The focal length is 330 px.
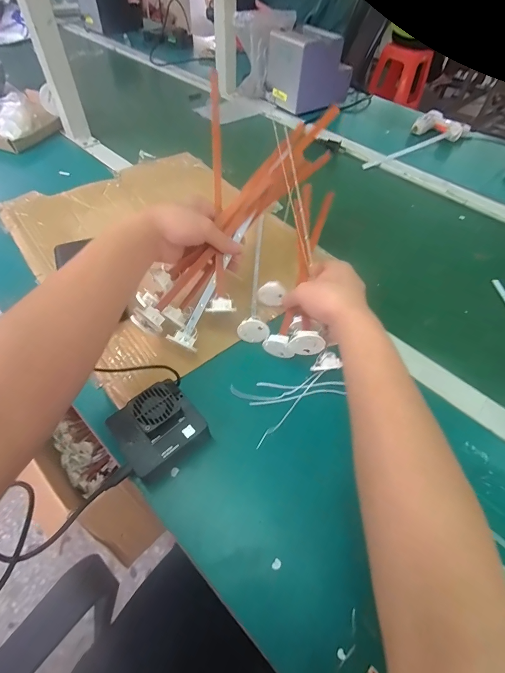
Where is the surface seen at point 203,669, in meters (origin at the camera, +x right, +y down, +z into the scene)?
(-0.061, 0.416, 0.414)

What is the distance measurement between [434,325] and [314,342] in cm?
21.0

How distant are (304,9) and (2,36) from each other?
1.083 meters

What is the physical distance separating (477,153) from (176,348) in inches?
34.98

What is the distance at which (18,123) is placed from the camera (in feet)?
2.240

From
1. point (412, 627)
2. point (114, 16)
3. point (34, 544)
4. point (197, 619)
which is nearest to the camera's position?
point (412, 627)

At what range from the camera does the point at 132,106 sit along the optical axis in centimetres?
143.2

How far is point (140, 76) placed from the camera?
136.6 centimetres

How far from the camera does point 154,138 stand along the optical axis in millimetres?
1570

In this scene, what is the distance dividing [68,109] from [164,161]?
0.726 ft

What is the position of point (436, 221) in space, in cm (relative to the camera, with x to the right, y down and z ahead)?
(34.3, -21.5, 62.0)

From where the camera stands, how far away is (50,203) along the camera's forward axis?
1.817 ft

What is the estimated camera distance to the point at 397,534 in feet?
0.706

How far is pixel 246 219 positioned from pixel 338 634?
1.375 feet

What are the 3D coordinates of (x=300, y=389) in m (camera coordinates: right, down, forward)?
(0.055, 0.060, 0.377)

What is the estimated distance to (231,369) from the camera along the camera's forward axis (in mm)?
387

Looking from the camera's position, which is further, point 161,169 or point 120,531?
point 120,531

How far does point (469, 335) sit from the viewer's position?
0.448 metres

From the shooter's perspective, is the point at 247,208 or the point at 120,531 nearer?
the point at 247,208

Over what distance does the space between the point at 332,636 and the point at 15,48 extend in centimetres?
175.0

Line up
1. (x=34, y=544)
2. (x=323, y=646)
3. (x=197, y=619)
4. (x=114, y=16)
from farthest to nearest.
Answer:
(x=114, y=16) → (x=34, y=544) → (x=197, y=619) → (x=323, y=646)

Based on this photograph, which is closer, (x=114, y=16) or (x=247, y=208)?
(x=247, y=208)

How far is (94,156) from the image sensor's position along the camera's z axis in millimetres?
704
